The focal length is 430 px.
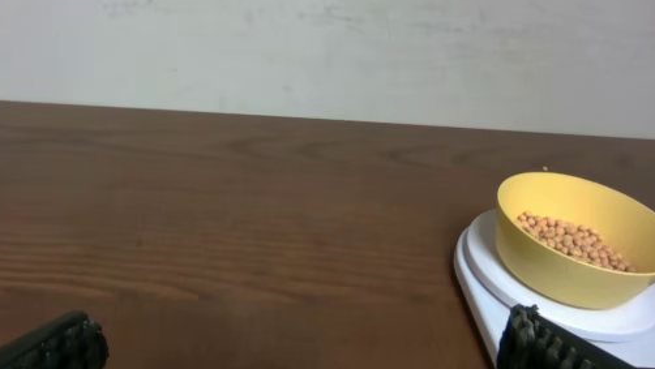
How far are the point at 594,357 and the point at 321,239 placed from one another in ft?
1.021

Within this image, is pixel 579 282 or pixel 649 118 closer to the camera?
pixel 579 282

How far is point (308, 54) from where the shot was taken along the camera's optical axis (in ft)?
1.869

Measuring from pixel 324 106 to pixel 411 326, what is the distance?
377 mm

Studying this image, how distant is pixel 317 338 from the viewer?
0.288 meters

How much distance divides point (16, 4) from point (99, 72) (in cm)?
11.8

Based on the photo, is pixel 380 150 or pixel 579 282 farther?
pixel 380 150

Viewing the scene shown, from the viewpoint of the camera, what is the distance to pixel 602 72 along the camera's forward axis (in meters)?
0.628

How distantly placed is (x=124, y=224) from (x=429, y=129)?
42.9 cm

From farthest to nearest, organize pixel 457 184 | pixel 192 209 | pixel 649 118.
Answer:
pixel 649 118
pixel 457 184
pixel 192 209

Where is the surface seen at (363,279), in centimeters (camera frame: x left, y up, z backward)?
(-2.8, -7.7, -34.2)

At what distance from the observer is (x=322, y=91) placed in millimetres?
599

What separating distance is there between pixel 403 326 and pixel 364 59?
0.387 metres

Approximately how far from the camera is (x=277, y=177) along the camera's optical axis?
458mm

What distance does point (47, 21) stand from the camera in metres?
0.512

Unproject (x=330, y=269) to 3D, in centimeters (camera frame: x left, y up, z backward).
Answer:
(-0.2, -6.9, -34.8)

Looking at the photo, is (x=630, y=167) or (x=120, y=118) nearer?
(x=120, y=118)

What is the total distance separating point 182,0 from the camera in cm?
51.8

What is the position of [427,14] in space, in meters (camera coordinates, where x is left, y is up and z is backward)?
(-0.129, 0.221, -0.559)

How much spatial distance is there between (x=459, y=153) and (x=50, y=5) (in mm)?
550

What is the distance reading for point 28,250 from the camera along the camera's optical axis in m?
0.321

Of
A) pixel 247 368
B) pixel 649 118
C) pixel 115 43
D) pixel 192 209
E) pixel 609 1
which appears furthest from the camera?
pixel 649 118

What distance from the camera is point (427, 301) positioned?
330 mm
